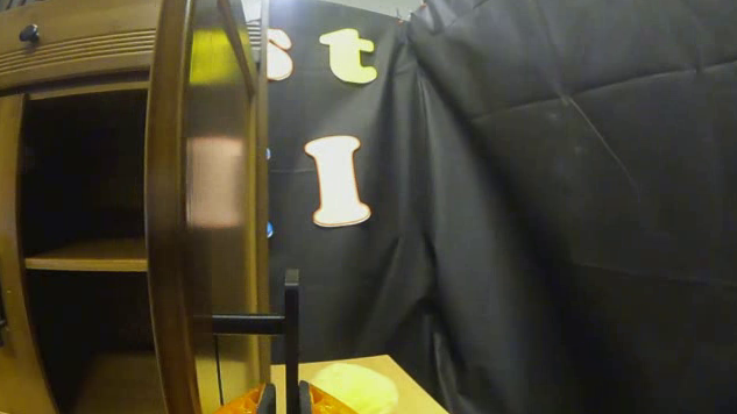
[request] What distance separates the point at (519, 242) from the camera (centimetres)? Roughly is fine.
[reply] Approx. 82 cm.
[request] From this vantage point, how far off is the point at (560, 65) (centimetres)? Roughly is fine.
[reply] Approx. 64 cm.
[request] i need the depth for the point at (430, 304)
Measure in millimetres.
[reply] Approx. 1061 mm.
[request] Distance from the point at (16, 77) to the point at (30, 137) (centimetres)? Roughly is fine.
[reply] Approx. 9 cm.
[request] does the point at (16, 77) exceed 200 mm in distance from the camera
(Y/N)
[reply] Y.
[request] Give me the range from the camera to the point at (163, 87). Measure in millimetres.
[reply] Approx. 123 mm.
